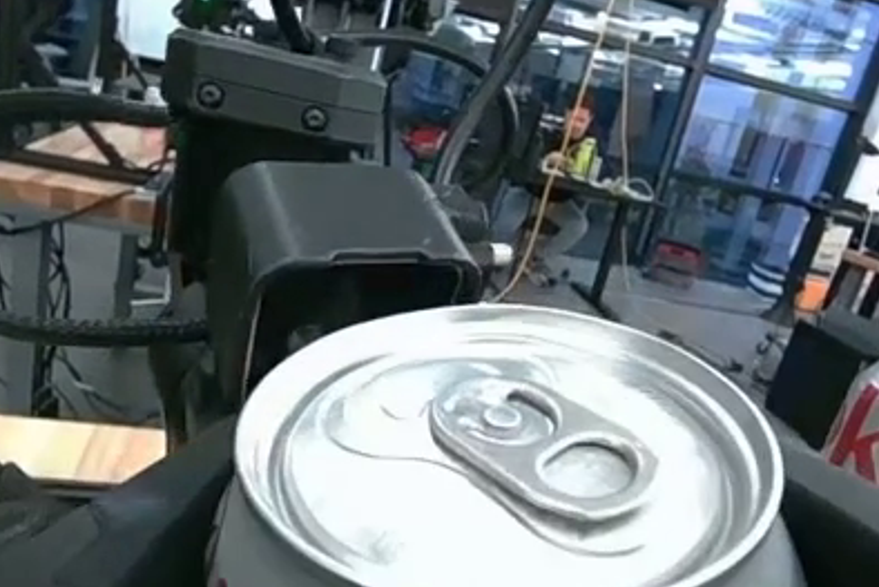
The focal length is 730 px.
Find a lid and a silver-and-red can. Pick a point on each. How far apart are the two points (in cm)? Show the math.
Lid: at (505, 458), depth ≈ 7.3 cm
Silver-and-red can: at (505, 570), depth ≈ 6.5 cm
Offset in the image plane ≈ 0.8 cm
Depth offset = 7.3 - 6.5 = 0.8 cm
Total distance = √(offset in the image plane² + depth offset²) = √(0.8² + 0.8²) = 1.1 cm
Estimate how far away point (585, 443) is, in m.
0.078
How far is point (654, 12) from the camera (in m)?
4.669
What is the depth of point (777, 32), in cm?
478.2
